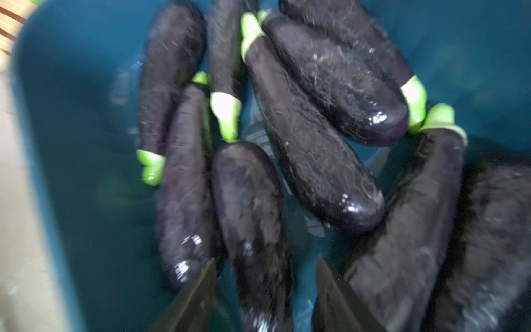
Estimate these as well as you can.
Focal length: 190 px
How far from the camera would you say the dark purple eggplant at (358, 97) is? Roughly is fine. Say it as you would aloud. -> twelve centimetres
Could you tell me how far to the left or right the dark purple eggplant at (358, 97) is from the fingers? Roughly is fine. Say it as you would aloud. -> right six centimetres
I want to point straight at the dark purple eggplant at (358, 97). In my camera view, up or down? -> up
